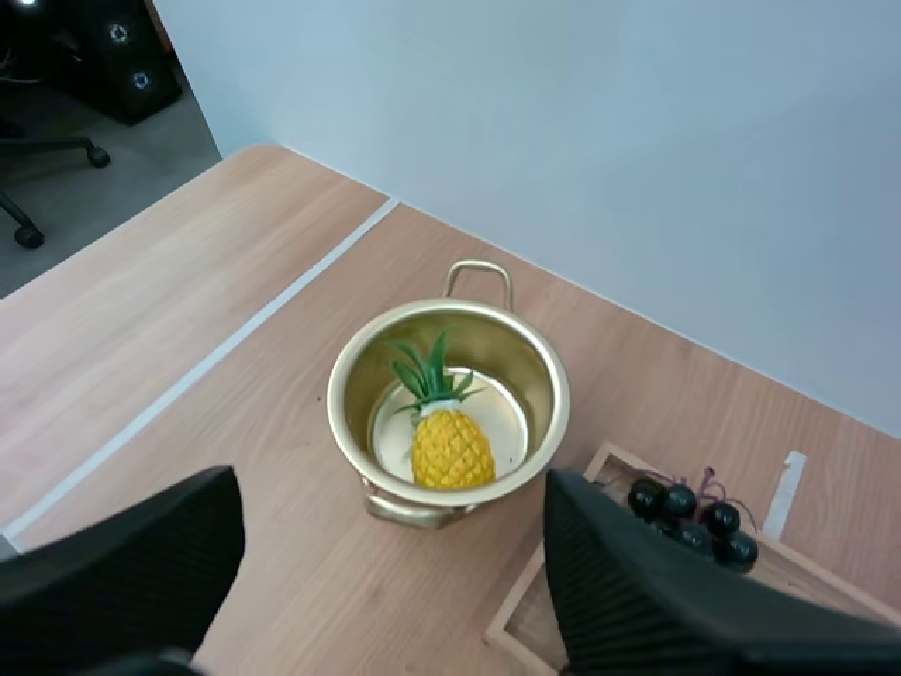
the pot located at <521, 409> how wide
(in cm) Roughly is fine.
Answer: Probably around 16 cm.
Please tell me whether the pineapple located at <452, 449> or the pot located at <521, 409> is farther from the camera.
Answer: That's the pot.
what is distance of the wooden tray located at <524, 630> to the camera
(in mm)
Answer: That's 343 mm.
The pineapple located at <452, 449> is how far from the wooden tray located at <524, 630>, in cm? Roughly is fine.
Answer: The distance is about 12 cm.
